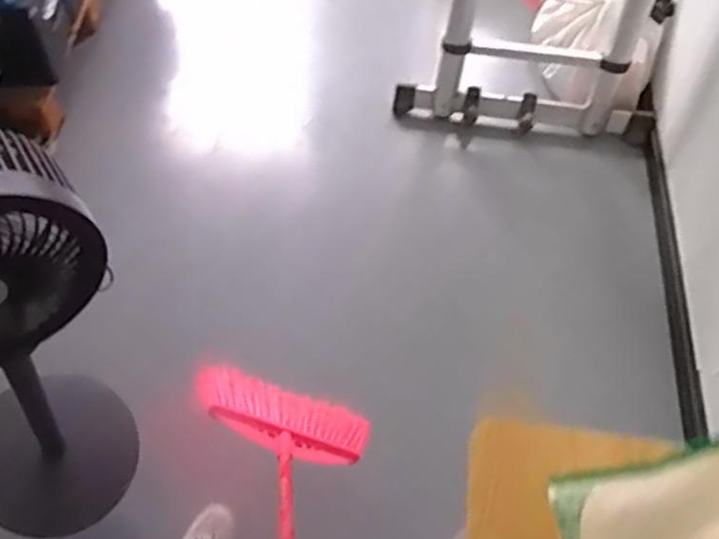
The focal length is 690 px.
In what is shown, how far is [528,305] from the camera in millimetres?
1999

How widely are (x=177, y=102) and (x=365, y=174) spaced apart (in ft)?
3.127

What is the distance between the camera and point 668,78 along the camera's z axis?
175.2cm

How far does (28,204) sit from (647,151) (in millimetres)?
1588

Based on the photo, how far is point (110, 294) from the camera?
6.758 feet

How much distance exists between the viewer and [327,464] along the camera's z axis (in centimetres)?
112.7

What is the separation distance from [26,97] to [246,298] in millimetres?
836

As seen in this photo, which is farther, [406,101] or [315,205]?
[315,205]

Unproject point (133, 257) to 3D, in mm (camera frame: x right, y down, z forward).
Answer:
(-682, -38, 2039)

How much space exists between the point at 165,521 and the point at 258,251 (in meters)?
0.997

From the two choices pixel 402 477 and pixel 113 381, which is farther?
pixel 113 381

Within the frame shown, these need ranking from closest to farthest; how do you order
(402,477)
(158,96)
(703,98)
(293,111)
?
(402,477) < (703,98) < (158,96) < (293,111)

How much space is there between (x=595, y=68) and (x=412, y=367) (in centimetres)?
95.7

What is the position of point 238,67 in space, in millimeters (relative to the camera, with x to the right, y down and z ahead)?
(-445, -742, 2524)

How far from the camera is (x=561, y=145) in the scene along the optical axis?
6.009 feet

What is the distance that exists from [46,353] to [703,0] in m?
1.998

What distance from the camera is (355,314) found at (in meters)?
2.104

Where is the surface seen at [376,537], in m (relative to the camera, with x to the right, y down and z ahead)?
(0.026, 0.424, 1.097)

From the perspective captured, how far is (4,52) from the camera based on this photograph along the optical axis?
1.619 meters

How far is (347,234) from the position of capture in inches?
80.55

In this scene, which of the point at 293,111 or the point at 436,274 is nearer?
the point at 436,274

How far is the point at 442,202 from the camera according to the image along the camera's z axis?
1959mm

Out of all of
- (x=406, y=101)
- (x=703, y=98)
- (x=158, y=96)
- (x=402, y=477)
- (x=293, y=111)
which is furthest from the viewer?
(x=293, y=111)
